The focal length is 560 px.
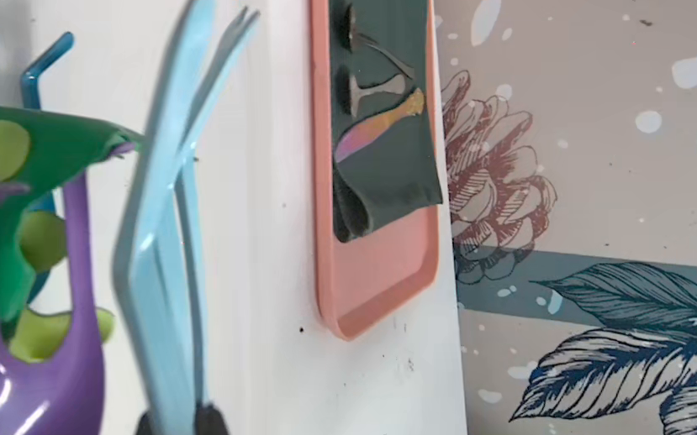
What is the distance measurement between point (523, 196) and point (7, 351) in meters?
0.748

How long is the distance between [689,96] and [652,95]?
0.030 m

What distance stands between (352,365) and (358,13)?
0.263 meters

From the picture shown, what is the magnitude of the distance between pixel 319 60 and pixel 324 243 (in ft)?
0.400

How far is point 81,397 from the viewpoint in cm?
14.5

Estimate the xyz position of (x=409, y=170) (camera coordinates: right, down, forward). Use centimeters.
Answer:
(5.2, -4.5, 58.2)

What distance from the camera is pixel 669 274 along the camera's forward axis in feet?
2.573

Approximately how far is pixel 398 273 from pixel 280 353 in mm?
217

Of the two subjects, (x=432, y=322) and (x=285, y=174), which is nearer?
(x=285, y=174)

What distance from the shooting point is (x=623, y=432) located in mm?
861

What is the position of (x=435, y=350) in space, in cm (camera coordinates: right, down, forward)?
(8.3, 13.0, 70.9)

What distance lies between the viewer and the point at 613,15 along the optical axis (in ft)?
2.350

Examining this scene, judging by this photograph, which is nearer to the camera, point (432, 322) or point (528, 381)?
point (432, 322)

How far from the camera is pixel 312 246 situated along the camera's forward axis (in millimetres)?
416

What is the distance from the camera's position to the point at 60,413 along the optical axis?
0.452ft

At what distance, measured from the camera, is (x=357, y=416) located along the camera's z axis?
500 millimetres

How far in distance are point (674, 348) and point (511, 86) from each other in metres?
0.325

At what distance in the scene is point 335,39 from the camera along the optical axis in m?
0.423

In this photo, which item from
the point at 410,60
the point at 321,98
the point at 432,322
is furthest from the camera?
the point at 432,322

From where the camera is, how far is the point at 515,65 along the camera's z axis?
2.518 feet

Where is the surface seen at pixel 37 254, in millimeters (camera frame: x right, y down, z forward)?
(-84, 11, 143)

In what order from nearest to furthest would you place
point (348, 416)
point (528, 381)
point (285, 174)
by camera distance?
point (285, 174) < point (348, 416) < point (528, 381)
